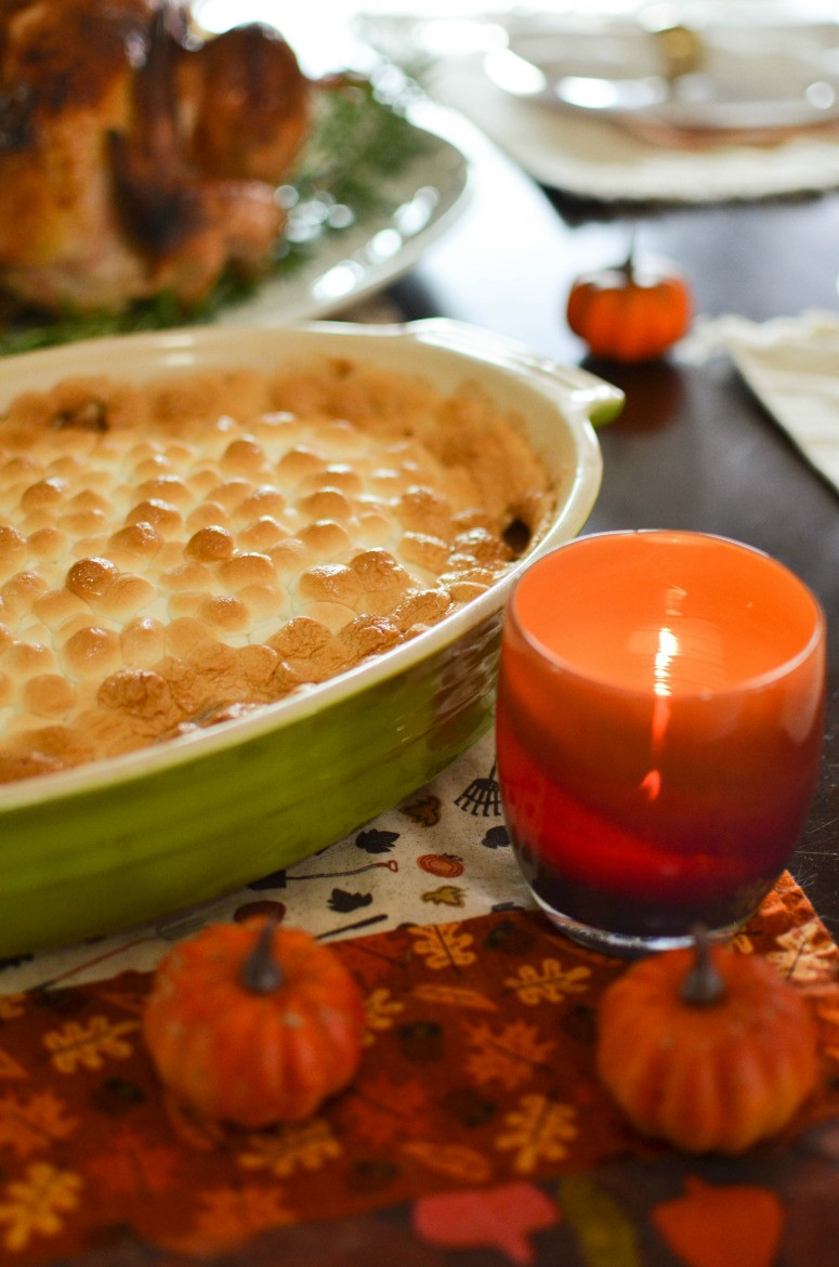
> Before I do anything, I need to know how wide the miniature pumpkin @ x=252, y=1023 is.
5.0 centimetres.
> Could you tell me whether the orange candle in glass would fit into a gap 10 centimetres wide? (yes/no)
Yes.
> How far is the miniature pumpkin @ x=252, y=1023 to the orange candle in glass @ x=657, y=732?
11.5 centimetres.
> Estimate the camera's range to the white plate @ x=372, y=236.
96.4 centimetres.
